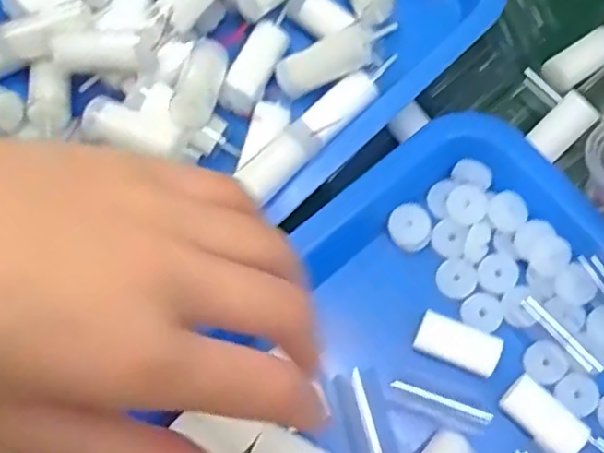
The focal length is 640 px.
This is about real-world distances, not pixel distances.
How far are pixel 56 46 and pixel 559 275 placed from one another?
0.274m

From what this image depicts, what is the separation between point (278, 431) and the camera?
0.983ft

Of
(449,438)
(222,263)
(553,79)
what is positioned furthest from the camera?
(553,79)

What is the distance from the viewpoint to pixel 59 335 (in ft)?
0.474

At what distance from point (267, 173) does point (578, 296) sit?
0.167 m

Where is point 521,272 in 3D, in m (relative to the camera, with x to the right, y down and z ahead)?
(0.116, 0.024, 0.329)

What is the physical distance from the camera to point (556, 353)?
12.30 inches

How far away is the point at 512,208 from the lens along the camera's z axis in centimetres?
32.7

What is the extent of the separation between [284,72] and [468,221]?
12.4 centimetres

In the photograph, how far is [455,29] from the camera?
0.336m

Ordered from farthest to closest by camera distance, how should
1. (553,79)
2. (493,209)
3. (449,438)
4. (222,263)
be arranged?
(553,79), (493,209), (449,438), (222,263)

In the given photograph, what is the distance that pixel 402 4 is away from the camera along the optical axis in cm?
36.9

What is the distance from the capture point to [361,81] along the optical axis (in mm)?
340

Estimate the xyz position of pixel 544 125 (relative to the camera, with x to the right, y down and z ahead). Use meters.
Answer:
(0.131, -0.053, 0.340)

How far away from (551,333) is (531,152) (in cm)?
9.5

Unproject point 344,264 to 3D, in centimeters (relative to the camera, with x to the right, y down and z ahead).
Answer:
(2.3, 2.0, 33.8)

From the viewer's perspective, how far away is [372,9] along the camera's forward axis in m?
0.328

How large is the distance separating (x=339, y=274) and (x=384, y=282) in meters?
0.024

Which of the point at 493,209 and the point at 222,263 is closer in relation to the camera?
the point at 222,263

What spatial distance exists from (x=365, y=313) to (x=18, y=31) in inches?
8.88

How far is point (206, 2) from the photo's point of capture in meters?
0.341

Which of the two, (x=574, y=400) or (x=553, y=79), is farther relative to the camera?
(x=553, y=79)

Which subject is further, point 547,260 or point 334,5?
point 334,5
